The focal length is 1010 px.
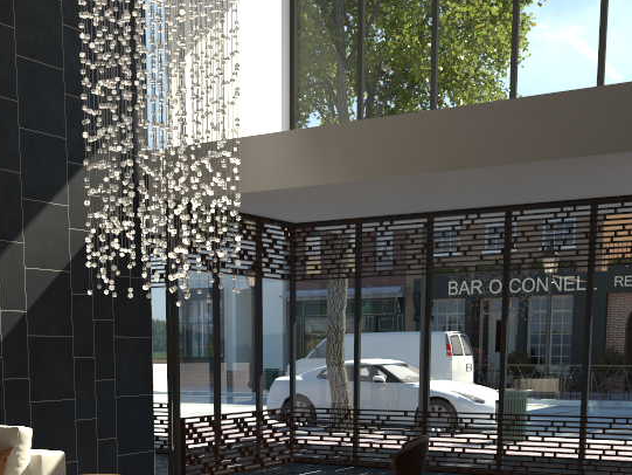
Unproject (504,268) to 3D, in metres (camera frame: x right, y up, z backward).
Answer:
(1.96, -0.34, -10.96)

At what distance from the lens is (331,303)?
12.0 m

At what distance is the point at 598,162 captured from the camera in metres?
8.59

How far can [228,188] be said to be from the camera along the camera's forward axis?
9.99 metres

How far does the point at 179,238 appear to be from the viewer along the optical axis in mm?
10309

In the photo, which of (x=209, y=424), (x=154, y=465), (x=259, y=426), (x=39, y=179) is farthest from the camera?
(x=259, y=426)

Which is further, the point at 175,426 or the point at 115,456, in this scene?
the point at 175,426

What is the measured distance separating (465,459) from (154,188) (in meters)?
4.84

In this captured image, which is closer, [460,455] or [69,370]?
[69,370]

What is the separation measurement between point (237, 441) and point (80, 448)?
2.44 m

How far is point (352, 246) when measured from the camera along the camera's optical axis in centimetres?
1191

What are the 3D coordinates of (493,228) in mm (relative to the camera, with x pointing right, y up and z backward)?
(1834, 60, -11012)

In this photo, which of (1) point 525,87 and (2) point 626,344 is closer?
(2) point 626,344

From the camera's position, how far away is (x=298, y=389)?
1208cm

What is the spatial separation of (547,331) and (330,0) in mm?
4460

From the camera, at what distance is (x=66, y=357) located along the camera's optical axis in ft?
29.1

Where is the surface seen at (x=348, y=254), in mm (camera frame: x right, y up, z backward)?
(371, -202, -11923)

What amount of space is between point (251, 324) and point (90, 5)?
3.70 m

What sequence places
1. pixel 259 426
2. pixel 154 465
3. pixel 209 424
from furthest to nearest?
pixel 259 426, pixel 209 424, pixel 154 465

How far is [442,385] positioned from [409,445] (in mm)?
6107

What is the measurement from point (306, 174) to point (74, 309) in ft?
7.91

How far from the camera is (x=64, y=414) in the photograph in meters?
8.78

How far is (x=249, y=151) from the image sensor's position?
390 inches
